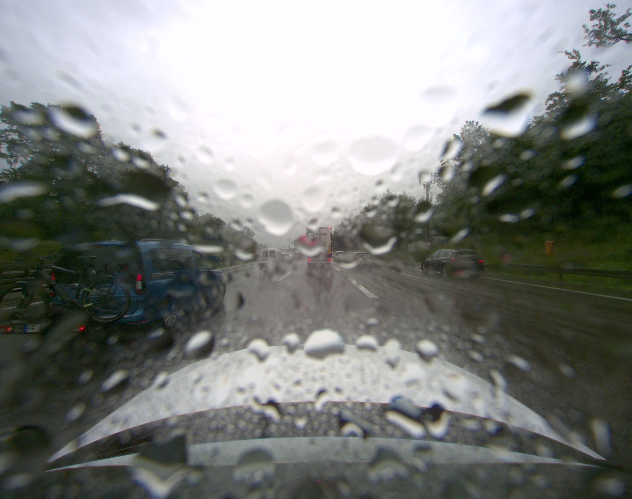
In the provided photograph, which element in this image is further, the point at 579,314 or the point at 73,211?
the point at 73,211

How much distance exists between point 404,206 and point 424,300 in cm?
5716

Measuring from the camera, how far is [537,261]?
53.4 feet

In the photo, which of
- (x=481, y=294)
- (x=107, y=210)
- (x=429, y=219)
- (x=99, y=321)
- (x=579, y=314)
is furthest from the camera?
(x=429, y=219)

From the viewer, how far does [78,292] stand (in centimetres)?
373

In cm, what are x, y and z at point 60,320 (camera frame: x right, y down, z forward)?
(-353, 96, 344)

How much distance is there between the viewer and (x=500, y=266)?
16.1 meters

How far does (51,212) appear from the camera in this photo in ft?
131

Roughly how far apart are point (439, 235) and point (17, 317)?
69185 millimetres

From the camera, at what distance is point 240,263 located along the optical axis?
3579 cm

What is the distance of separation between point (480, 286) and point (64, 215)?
196 ft

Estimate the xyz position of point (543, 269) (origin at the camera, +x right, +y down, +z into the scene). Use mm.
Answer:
(11711, 1025, 12933)

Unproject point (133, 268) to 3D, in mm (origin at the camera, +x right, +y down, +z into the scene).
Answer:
(-2993, 316, 4088)

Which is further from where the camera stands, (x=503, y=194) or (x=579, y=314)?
(x=503, y=194)

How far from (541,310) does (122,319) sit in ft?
29.3

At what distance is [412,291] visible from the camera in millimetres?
9099

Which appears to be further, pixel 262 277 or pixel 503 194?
pixel 503 194

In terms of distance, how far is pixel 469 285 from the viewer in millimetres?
10444

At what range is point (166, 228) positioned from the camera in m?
68.8

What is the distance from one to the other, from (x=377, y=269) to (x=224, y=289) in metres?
14.1

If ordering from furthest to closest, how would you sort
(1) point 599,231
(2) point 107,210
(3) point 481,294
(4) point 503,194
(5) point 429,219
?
(5) point 429,219 → (2) point 107,210 → (4) point 503,194 → (1) point 599,231 → (3) point 481,294

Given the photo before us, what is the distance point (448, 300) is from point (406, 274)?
8714 millimetres

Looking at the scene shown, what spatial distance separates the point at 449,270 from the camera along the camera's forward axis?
43.0ft
